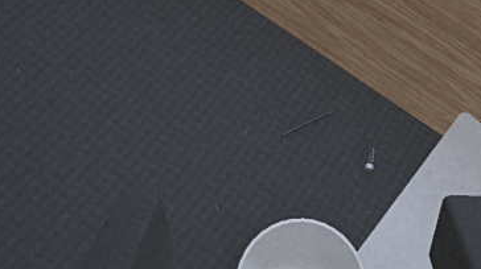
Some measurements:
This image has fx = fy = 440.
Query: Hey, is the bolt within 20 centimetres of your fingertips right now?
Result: no
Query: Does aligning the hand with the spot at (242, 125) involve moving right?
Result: no
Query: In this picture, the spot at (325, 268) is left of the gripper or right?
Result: right
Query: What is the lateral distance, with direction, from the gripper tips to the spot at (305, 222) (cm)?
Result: right by 0.4 centimetres
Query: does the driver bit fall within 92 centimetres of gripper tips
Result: yes
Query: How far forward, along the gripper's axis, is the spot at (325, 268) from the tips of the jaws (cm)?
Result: 19.8 centimetres
